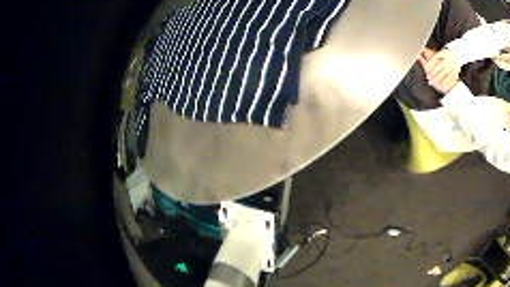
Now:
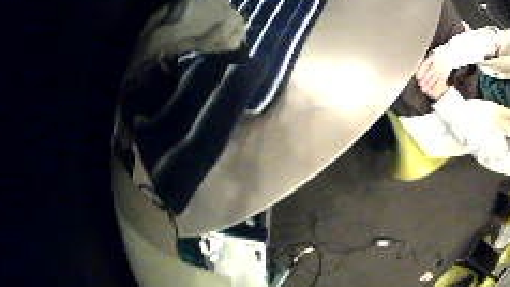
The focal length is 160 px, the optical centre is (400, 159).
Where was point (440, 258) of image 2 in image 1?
[450, 254]
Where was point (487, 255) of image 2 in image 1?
[498, 257]
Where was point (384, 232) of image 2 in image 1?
[396, 222]
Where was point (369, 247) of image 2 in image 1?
[380, 235]
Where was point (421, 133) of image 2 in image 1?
[431, 127]
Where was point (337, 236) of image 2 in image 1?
[350, 221]
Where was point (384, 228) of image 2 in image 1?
[396, 217]
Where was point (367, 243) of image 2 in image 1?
[378, 230]
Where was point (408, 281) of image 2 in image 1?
[415, 273]
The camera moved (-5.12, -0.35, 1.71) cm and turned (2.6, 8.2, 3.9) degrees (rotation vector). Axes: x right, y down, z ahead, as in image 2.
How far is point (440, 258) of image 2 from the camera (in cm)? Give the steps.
Same point in image 1: (450, 254)
Lens distortion: too large to triangulate
Depth: about 180.1 cm
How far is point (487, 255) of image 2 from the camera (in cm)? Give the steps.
Same point in image 1: (498, 257)
Lens distortion: too large to triangulate
Depth: about 228.9 cm
